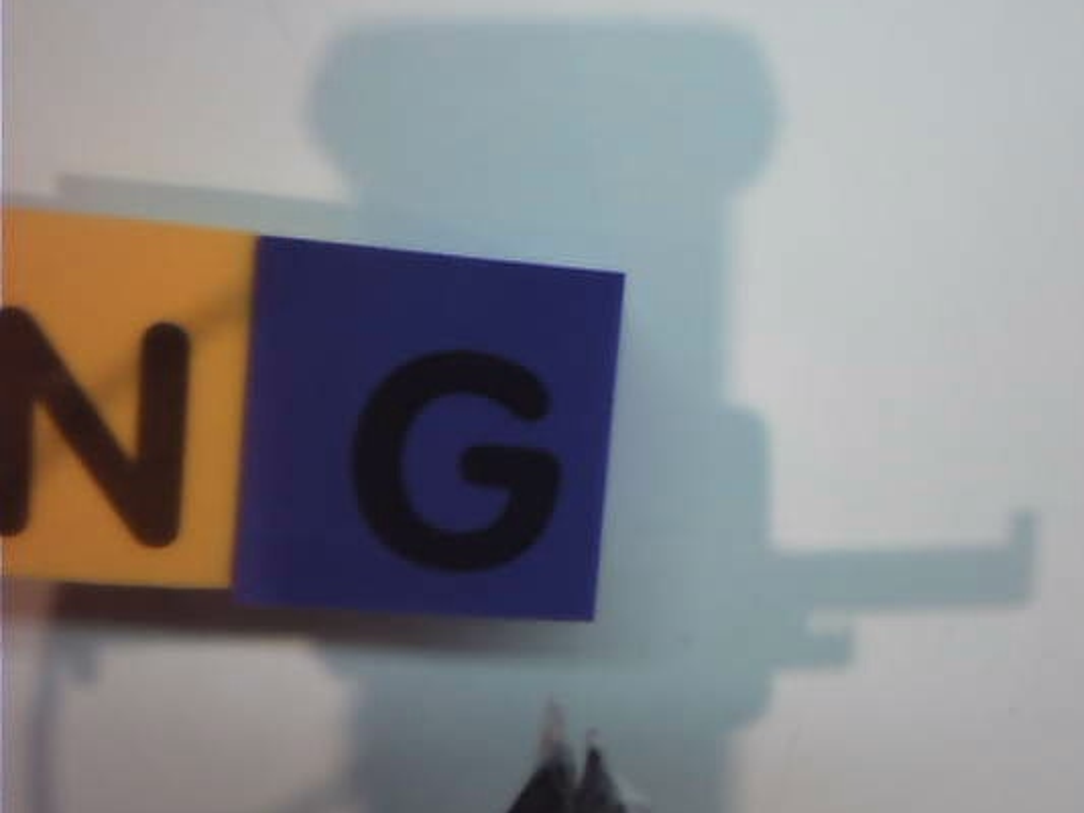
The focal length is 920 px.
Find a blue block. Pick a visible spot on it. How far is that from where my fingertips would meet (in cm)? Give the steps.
Where the fingertips would meet: at (576, 771), depth ~ 9.6 cm
Blue block: at (432, 393), depth ~ 13.9 cm
Forward = object depth - fingertip depth = 13.9 - 9.6 = 4.3 cm
Right of the fingertips ~ -2.6 cm
Down from the fingertips ~ -4.0 cm
Distance = sqrt(forward**2 + right**2 + down**2) = sqrt(4.3**2 + (-2.6)**2 + (-4.0)**2) = 6.4 cm
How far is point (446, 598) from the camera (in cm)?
14.2
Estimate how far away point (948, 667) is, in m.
0.207
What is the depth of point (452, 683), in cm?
19.7
